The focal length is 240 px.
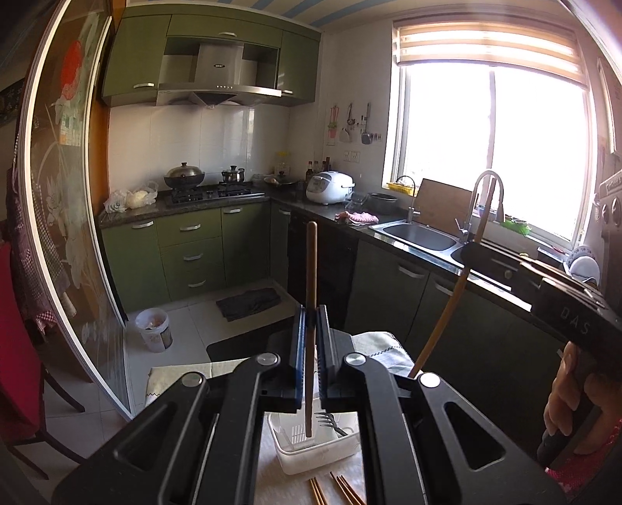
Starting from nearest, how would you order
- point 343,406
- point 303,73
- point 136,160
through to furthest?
point 343,406, point 136,160, point 303,73

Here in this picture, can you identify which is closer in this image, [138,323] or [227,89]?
[138,323]

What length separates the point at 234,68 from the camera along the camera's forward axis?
1.376 m

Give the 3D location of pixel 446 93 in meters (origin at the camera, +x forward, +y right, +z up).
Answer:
(1.122, 0.907, 1.065)

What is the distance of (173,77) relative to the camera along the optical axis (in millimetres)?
1324

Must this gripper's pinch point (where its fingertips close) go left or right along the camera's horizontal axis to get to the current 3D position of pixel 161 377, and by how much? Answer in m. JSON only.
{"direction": "left", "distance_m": 0.317}

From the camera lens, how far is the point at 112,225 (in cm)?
112.0

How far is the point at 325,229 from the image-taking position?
4.382ft

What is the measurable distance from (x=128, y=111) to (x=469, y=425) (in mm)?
2249

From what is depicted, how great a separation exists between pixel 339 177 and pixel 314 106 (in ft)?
2.935

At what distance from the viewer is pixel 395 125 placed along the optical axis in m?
1.465

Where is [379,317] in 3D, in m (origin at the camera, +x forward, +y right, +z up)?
(1.137, 0.352, -0.314)

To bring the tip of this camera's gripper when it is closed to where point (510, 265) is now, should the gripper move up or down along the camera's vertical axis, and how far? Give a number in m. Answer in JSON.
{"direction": "up", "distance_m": 0.028}

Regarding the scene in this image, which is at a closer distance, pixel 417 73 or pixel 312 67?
pixel 417 73

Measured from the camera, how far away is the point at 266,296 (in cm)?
189.3

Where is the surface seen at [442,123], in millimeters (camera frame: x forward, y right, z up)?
(1223, 879, 865)

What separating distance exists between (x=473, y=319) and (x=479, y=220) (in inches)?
26.43

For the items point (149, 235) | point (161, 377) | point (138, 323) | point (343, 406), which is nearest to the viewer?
point (343, 406)

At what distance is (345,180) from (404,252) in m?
0.825

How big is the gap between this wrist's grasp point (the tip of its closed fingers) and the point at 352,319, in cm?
125.3

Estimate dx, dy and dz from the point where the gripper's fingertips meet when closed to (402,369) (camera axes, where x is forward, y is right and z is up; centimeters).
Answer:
(34.6, 21.7, -23.1)

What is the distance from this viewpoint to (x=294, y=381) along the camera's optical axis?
0.072 metres

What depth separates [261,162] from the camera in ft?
7.078

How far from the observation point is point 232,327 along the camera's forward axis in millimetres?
1567

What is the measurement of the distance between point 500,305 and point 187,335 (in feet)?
5.707

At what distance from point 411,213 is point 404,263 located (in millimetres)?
516

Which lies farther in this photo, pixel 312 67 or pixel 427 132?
pixel 312 67
